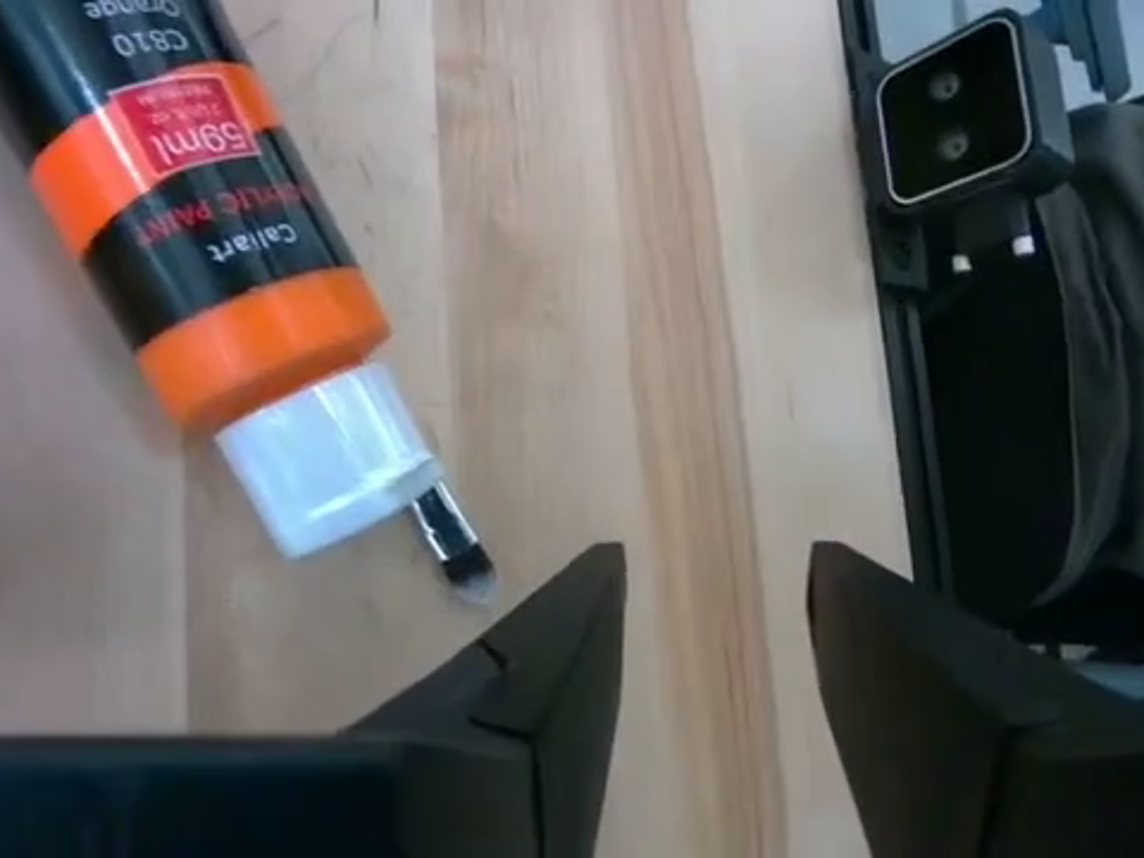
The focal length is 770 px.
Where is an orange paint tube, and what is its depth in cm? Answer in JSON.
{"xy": [117, 84], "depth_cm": 9.6}
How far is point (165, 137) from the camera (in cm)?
9.8
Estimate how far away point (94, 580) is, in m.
0.113
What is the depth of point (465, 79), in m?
0.163
